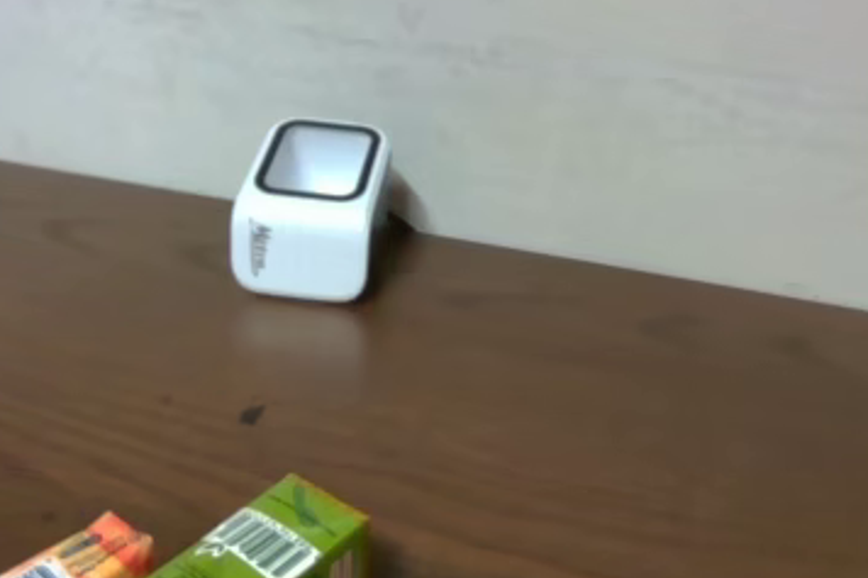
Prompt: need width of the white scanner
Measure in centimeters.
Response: Looks like 8.8 cm.

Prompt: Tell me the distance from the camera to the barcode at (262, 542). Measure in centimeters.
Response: It's 24.5 cm away.

